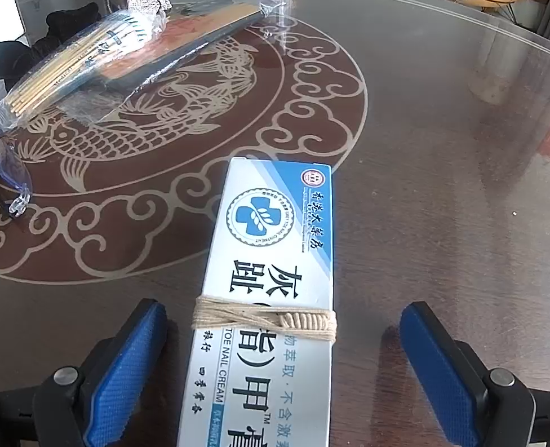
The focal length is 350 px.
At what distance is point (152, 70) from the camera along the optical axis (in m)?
0.21

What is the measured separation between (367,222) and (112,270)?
0.11m

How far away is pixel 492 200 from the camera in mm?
161

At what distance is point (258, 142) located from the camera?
7.13 inches

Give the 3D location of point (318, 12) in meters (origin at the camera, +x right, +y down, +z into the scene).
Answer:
(0.044, -0.217, 0.306)

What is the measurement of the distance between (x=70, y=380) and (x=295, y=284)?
6.8cm

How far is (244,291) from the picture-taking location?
0.322 ft

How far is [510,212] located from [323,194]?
11.7 centimetres

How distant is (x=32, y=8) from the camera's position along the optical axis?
0.41m

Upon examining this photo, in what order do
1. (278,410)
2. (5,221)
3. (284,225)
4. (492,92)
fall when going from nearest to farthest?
(278,410) → (284,225) → (5,221) → (492,92)

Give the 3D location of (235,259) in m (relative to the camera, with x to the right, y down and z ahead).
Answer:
(-0.012, 0.011, 0.103)

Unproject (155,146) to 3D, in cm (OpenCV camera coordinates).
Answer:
(-6.6, -4.2, 17.9)

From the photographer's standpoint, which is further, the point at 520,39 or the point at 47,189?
the point at 520,39

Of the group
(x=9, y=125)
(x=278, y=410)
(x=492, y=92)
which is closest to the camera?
(x=278, y=410)

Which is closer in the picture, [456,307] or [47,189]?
[456,307]

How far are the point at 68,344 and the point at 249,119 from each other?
15.0cm

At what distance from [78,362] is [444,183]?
7.50 inches

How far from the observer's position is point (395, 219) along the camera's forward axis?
0.15m

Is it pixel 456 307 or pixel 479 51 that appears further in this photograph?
pixel 479 51

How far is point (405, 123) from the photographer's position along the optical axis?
0.20 m

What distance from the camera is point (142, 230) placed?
14.7 centimetres

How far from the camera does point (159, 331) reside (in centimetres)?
11.1

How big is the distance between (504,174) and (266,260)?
0.16m
